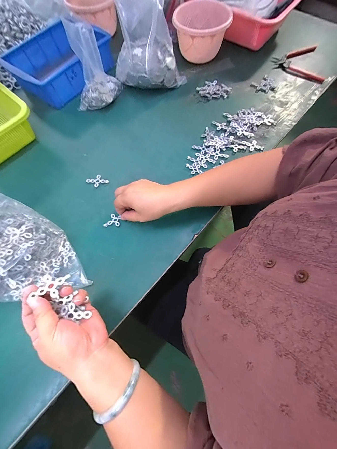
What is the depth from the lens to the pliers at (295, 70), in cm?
56.3
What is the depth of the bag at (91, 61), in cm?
43.5
